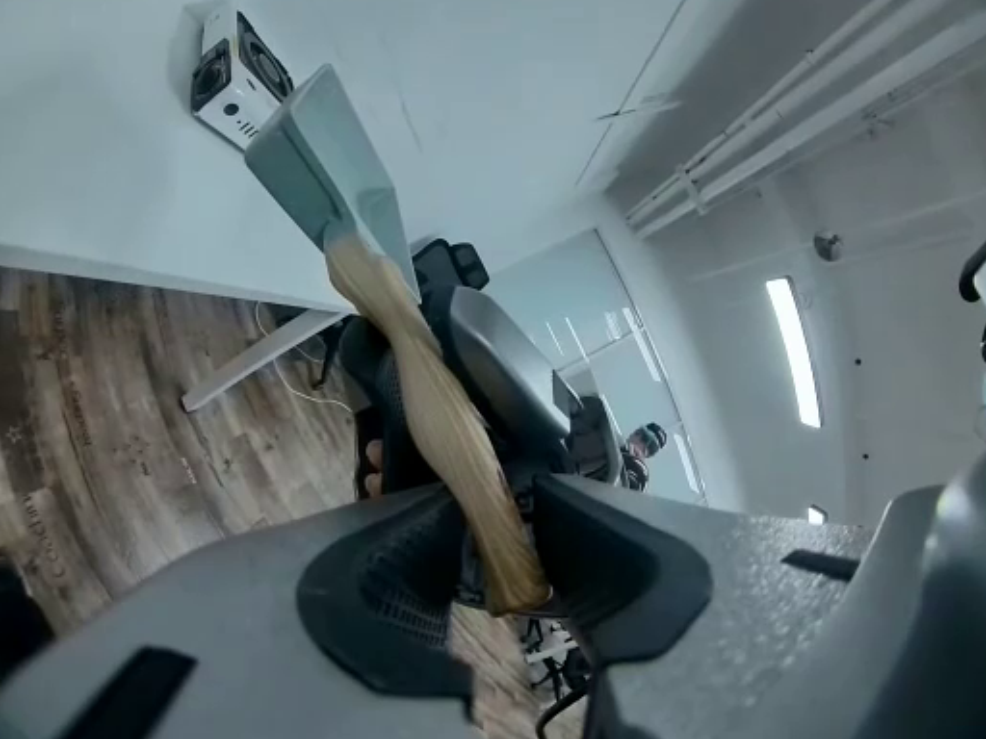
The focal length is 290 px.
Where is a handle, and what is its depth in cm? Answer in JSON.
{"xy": [441, 418], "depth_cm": 8.3}
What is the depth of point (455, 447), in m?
0.098
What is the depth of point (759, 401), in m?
2.617
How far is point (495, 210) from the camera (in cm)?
196.5
